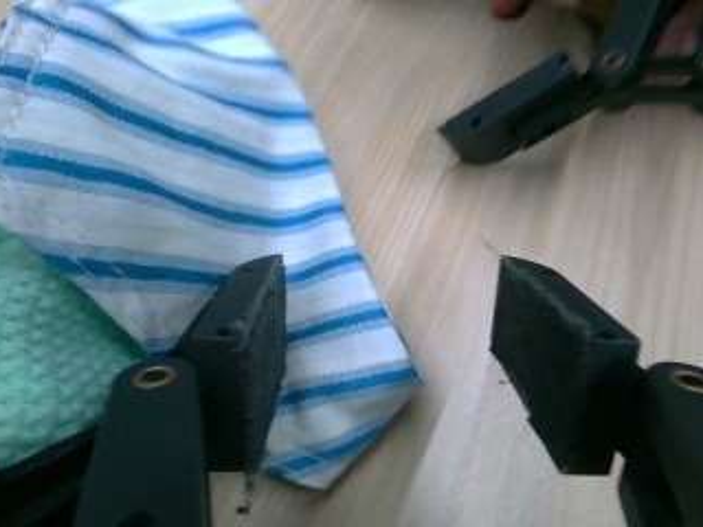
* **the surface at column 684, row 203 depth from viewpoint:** 6.8 inches
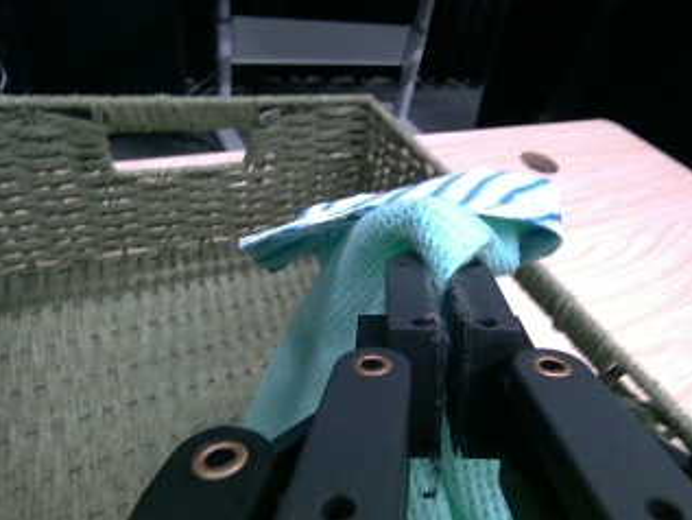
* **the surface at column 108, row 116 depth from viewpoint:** 10.9 inches
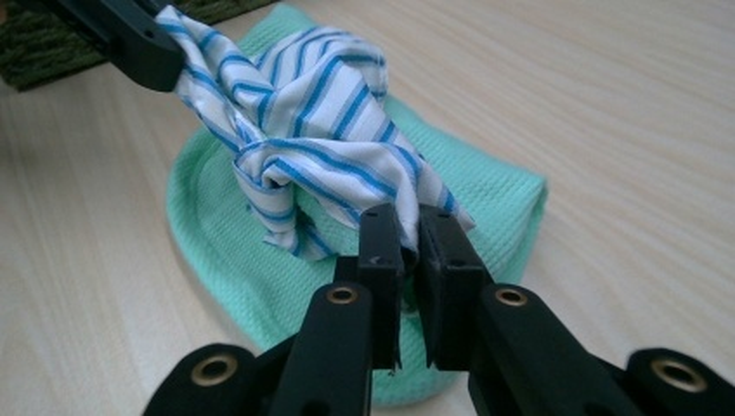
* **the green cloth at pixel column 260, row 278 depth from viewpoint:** 5.5 inches
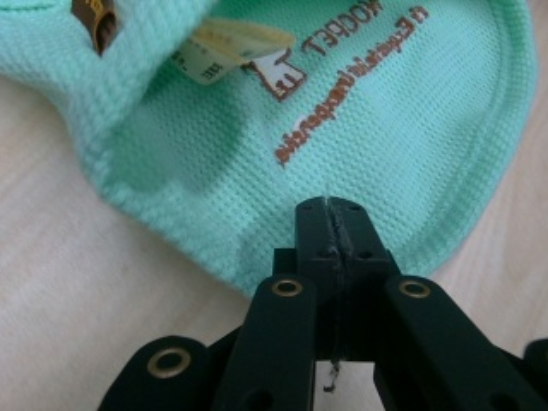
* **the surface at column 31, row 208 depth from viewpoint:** 4.1 inches
